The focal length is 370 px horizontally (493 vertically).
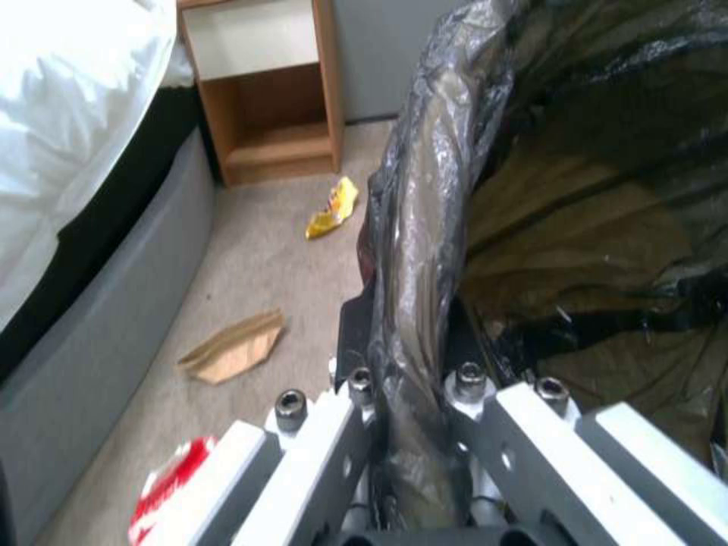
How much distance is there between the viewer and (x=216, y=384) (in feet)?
2.422

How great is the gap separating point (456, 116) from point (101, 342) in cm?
74.4

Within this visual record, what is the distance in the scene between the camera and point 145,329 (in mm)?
768

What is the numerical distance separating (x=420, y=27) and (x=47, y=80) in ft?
3.528

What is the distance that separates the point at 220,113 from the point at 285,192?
10.96 inches

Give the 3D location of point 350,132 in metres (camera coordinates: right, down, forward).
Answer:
(-0.047, -0.409, 1.392)

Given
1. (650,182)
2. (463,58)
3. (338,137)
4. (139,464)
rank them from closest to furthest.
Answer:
1. (463,58)
2. (650,182)
3. (139,464)
4. (338,137)

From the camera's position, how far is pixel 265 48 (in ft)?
3.320

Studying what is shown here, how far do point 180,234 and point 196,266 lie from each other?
0.086m

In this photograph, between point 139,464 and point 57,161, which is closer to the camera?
point 57,161

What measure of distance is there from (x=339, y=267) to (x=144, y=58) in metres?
0.518

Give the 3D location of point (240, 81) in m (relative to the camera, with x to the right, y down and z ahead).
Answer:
(-0.434, -0.521, 1.305)

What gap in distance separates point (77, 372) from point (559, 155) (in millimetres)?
733

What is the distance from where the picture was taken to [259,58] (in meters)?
1.025

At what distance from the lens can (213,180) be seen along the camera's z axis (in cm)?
122.1

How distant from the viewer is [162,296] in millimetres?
821

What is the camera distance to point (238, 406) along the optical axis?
702 millimetres

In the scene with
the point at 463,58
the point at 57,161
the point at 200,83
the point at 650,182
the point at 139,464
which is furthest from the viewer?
the point at 200,83

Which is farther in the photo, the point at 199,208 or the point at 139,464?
the point at 199,208

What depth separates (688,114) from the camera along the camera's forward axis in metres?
0.167

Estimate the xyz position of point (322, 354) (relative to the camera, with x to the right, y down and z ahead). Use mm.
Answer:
(-83, 117, 755)

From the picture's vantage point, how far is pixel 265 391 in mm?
716

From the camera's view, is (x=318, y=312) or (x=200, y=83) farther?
(x=200, y=83)
